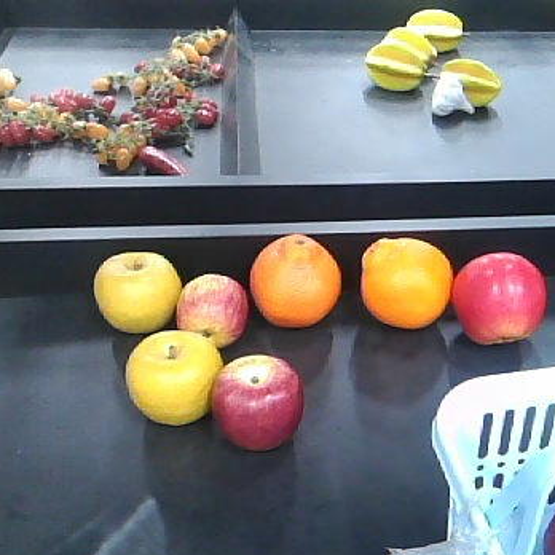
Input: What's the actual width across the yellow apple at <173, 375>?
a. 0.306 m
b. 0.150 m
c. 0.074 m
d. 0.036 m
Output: c.
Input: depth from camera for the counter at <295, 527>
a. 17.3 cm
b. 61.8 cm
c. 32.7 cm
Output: b.
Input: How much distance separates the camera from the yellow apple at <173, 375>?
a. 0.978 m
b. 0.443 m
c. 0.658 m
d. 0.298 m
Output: c.
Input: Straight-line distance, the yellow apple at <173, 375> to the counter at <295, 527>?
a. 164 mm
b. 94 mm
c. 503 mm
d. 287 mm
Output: a.
